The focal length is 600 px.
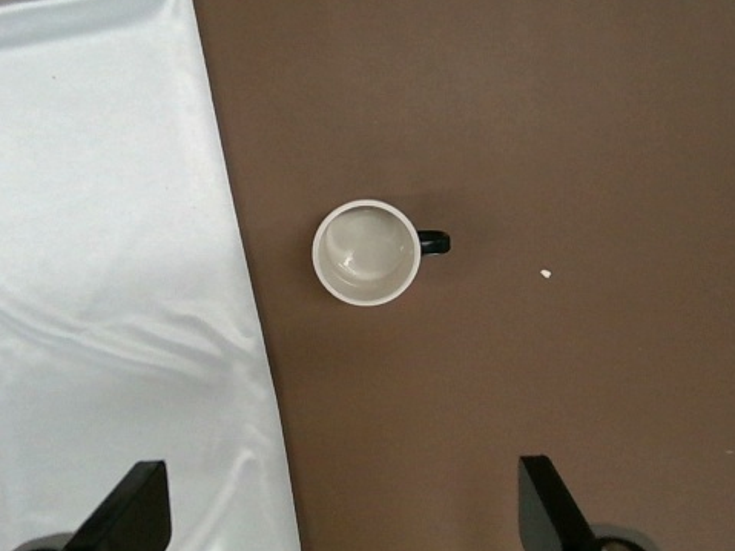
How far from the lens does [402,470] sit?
65.6 cm

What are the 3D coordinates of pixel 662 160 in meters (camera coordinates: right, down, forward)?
(0.300, -0.117, 0.589)

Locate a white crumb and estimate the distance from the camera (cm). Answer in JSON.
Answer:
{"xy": [545, 273], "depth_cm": 61.3}

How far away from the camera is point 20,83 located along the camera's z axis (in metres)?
0.575

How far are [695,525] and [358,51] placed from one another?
0.638 meters

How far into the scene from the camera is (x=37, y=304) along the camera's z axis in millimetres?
618

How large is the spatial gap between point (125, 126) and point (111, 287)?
0.164 m

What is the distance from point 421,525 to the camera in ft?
2.193

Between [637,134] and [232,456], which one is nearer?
[637,134]

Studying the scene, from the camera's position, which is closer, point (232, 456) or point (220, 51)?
point (220, 51)

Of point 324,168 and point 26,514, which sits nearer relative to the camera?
point 324,168

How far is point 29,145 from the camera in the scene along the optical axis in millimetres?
586

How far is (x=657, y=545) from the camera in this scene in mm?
673

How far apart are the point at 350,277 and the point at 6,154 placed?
361mm

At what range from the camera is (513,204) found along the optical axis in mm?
599

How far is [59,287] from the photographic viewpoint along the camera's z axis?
2.016 feet

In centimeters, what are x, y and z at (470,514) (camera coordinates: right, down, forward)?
(11.5, 26.6, 66.6)

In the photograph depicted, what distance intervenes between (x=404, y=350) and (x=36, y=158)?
1.370 ft
